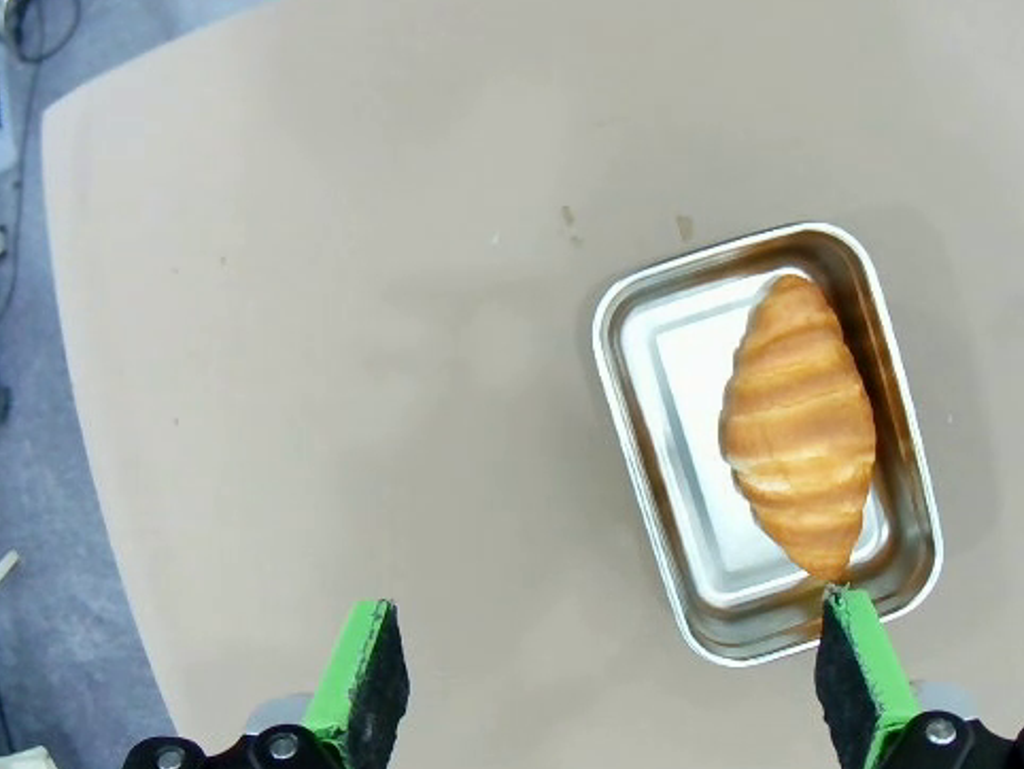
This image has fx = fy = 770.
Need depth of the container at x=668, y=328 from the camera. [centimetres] I'd estimate 36.9 centimetres.
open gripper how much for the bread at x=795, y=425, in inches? Probably around 2.8 inches.
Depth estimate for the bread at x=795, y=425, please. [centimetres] Estimated at 33.1 centimetres.
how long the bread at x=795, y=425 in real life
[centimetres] It comes to about 13.6 centimetres.
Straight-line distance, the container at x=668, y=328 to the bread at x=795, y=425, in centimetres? About 8.0 centimetres apart.
